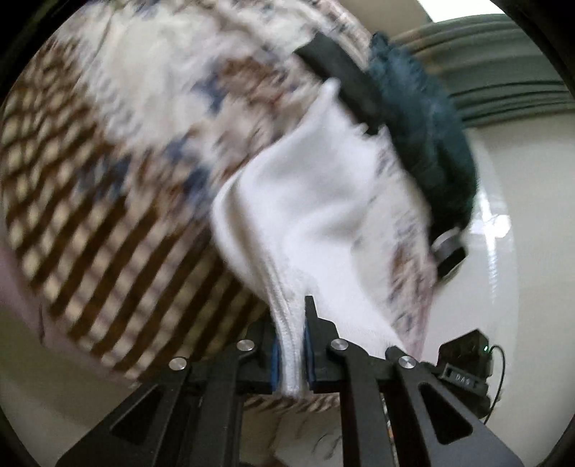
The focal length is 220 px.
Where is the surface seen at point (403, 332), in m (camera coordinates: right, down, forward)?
(0.314, 0.239, 0.520)

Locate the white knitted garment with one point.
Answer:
(316,201)

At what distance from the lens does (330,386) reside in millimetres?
60

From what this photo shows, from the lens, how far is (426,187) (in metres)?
0.719

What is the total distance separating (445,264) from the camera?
75.6 centimetres

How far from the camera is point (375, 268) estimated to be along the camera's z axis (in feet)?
1.427

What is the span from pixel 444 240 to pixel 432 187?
227 mm

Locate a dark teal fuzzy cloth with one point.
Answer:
(428, 137)

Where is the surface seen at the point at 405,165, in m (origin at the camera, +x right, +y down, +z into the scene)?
(0.403, -0.285, 0.656)

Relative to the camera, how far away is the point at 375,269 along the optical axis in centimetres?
43.6

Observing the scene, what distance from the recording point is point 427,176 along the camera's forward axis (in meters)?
0.680

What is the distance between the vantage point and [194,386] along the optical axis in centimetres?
5.6

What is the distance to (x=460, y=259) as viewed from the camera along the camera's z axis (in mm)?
743

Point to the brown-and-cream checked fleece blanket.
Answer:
(108, 223)
